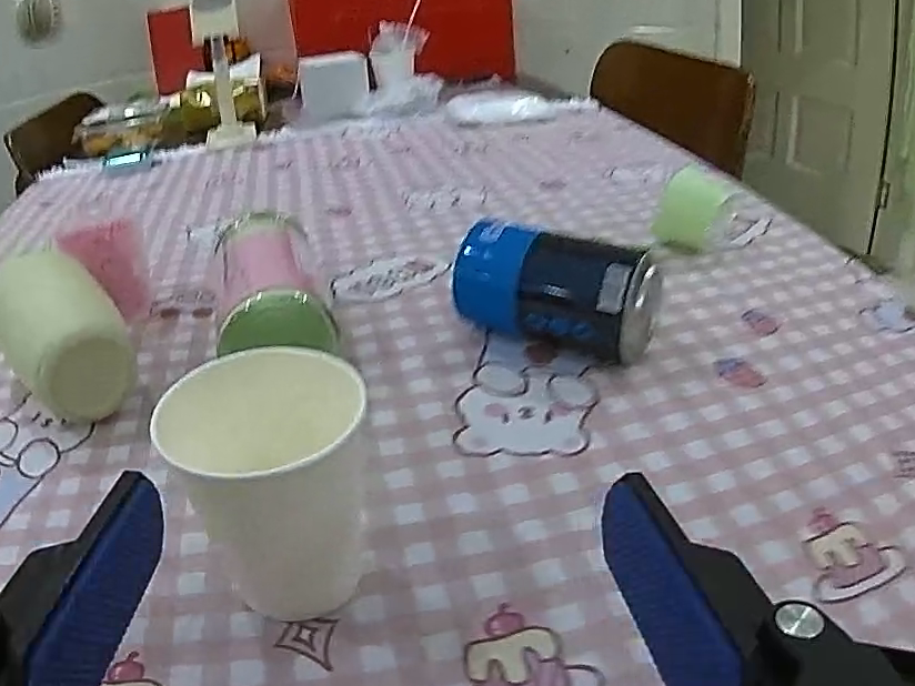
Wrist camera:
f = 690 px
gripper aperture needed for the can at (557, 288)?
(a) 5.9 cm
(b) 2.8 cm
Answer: (a) 5.9 cm
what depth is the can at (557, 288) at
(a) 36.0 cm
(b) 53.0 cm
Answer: (a) 36.0 cm
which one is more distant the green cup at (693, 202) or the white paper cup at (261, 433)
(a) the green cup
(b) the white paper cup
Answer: (a) the green cup
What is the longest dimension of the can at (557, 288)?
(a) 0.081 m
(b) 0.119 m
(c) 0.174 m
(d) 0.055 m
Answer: (b) 0.119 m
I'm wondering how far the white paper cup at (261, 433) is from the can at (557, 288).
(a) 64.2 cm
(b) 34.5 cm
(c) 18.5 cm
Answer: (c) 18.5 cm
